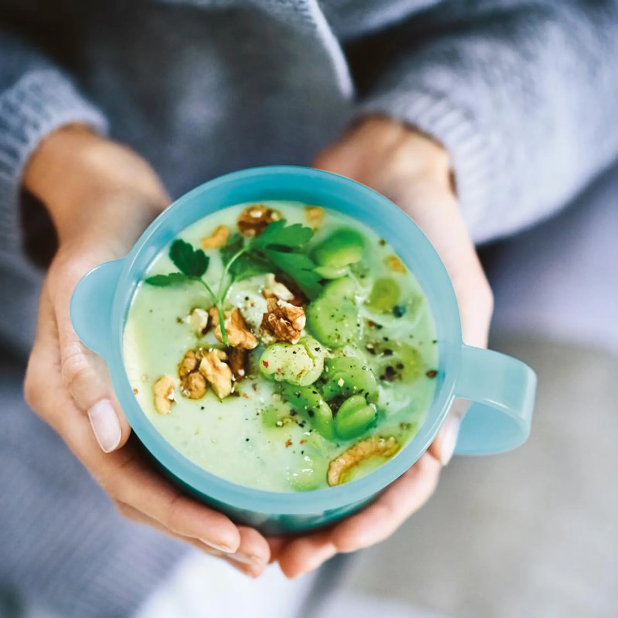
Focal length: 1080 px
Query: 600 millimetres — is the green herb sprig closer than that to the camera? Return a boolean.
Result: true
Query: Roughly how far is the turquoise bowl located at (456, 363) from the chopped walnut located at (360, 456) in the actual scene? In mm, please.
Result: approx. 49 millimetres
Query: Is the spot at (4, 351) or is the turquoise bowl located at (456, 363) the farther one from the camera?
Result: the spot at (4, 351)
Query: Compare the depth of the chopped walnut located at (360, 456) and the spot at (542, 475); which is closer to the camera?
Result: the chopped walnut located at (360, 456)
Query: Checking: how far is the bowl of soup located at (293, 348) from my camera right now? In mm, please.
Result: approx. 394 millimetres
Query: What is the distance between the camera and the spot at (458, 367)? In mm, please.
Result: approx. 395 millimetres
